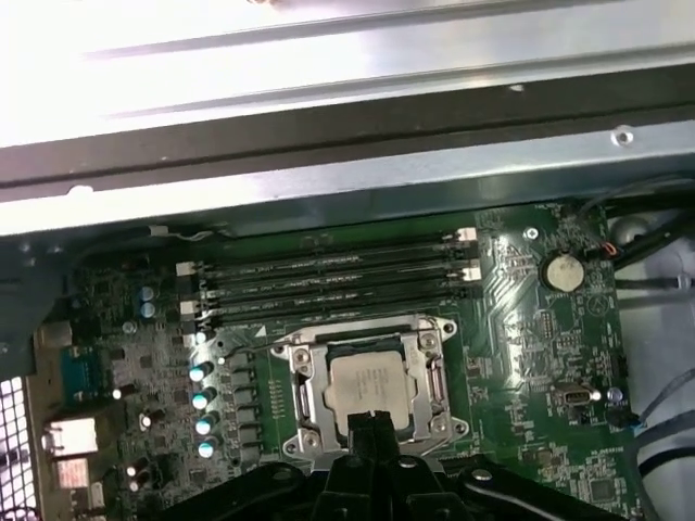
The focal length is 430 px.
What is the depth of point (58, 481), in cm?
21.0
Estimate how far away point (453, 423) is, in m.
0.24
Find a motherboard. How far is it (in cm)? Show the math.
Position in the image: (469, 325)
Edge pixels: (66, 405), (624, 356)
Size in pixels = √((624 − 66)² + (405 − 356)²) = 560 px
Real size ≈ 30.2 cm
Distance = focal length × real size ÷ size in pixels = 430 × 30.2 ÷ 560 = 23.2 cm
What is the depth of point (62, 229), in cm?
9.2
